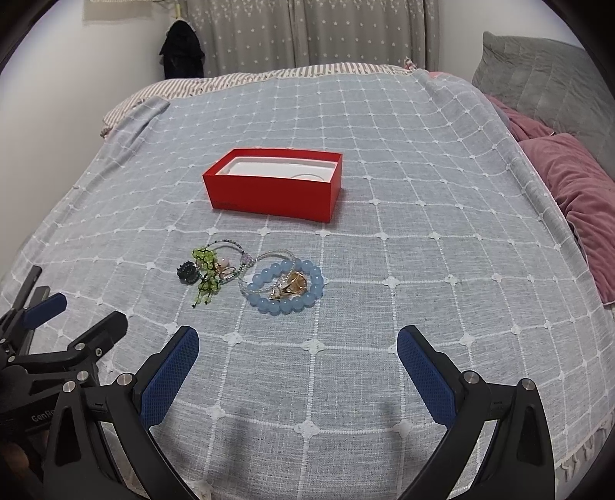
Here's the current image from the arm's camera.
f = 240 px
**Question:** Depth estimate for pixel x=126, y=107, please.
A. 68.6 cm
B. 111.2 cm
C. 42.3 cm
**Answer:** A

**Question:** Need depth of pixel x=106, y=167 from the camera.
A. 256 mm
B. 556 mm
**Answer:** B

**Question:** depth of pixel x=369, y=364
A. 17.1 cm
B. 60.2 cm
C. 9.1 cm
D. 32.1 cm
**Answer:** A

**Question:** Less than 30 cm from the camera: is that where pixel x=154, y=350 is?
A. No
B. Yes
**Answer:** B

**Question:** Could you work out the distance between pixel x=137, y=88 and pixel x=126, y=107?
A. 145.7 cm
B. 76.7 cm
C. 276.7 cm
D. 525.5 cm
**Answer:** A

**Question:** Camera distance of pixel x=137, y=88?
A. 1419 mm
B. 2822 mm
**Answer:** A

